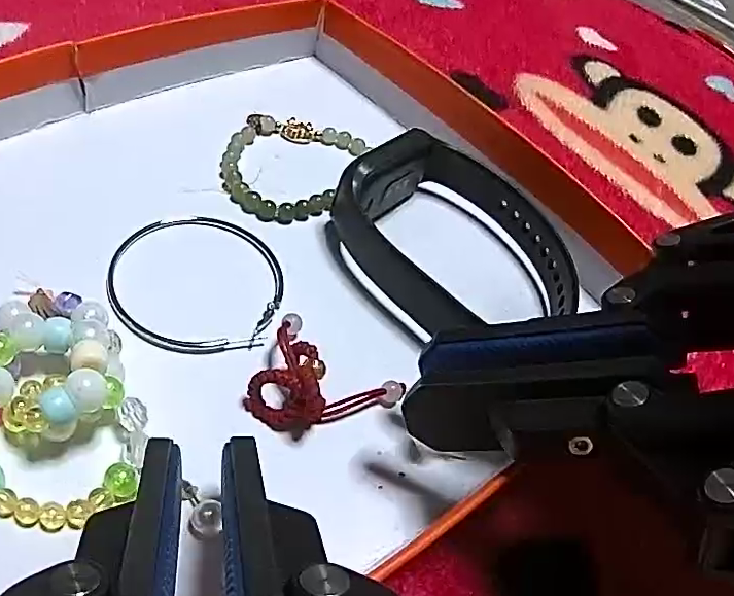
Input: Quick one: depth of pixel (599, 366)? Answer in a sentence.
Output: The estimated depth of pixel (599, 366) from the camera is 12.0 cm.
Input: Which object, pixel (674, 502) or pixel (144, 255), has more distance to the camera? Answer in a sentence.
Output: Between pixel (674, 502) and pixel (144, 255), the one lying at greater depth is pixel (144, 255).
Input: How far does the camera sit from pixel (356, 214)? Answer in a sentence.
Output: Measured from the camera, pixel (356, 214) is 18.2 cm away.
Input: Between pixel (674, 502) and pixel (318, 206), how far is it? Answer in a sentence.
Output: The 3D distance between pixel (318, 206) and pixel (674, 502) comes to 14.7 cm.
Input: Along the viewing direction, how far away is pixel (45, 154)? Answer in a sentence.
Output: In camera coordinates, pixel (45, 154) has a depth of 19.0 cm.
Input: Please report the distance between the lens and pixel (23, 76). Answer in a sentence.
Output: The camera's distance to pixel (23, 76) comes out to 18.4 cm.
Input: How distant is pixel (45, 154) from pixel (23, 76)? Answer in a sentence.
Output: The distance from pixel (23, 76) to pixel (45, 154) is 3.0 cm.
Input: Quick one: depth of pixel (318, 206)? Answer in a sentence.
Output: As far as I can tell, pixel (318, 206) is 20.3 cm from the camera.
